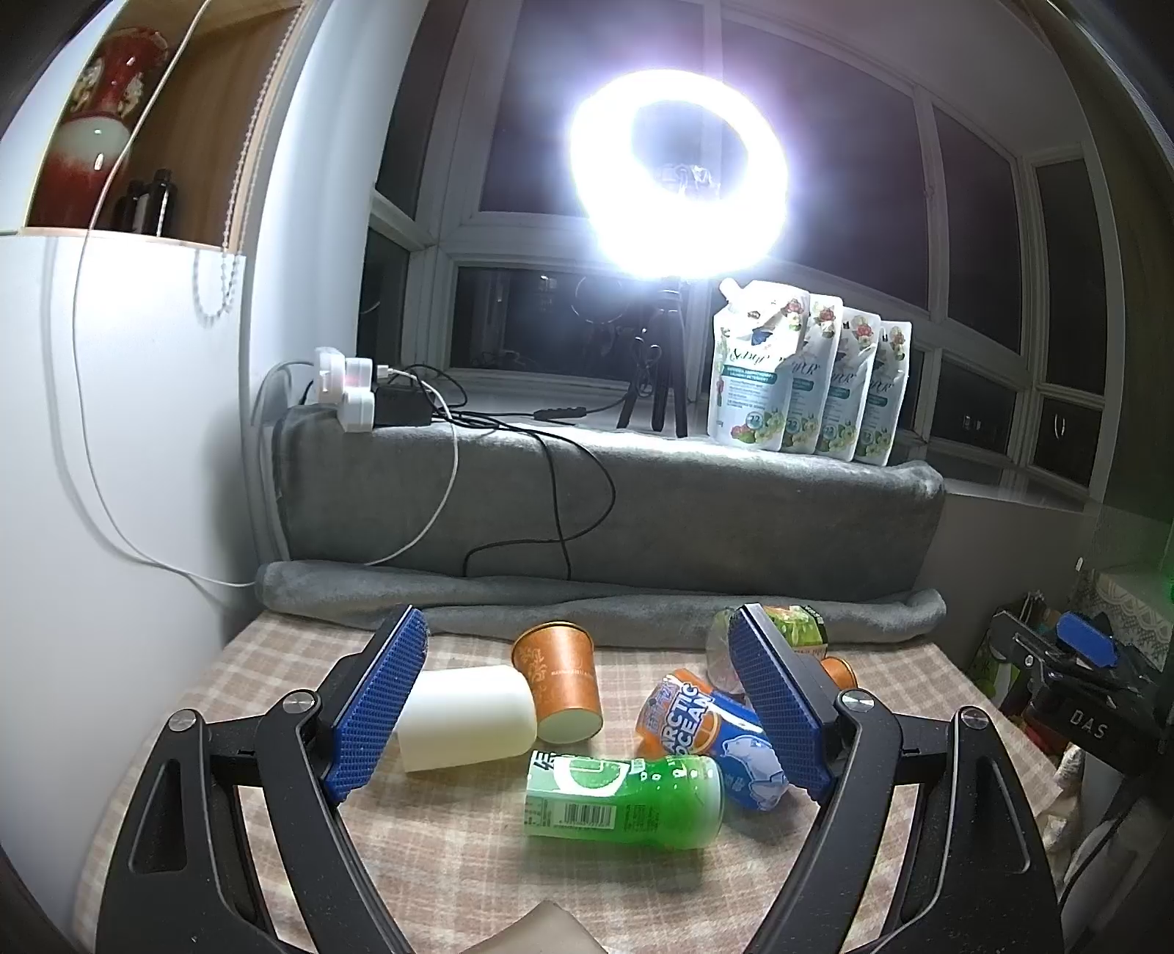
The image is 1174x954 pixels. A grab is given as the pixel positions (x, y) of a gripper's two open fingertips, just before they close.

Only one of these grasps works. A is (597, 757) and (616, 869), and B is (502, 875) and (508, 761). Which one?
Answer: A

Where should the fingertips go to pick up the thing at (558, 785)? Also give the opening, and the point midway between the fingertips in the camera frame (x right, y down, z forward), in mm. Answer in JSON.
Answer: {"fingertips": [[626, 864], [635, 757]], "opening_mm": 85, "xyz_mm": [32, 193, 222]}

